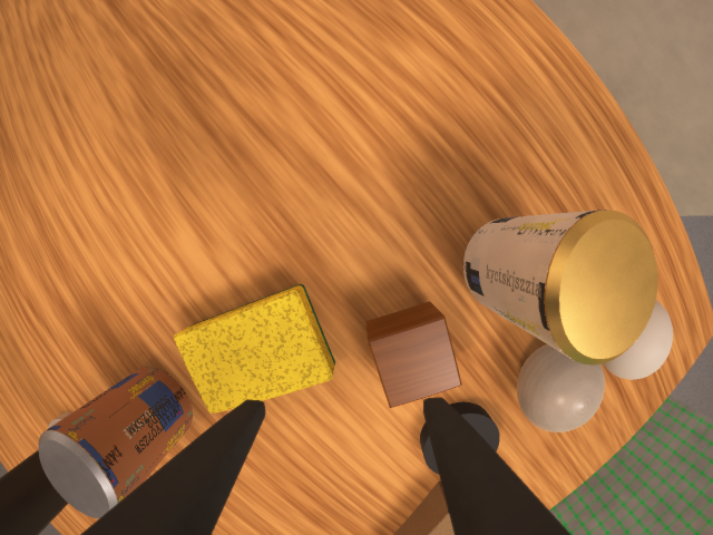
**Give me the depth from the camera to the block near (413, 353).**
196 mm

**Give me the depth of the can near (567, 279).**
115 mm

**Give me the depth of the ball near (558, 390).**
185 mm

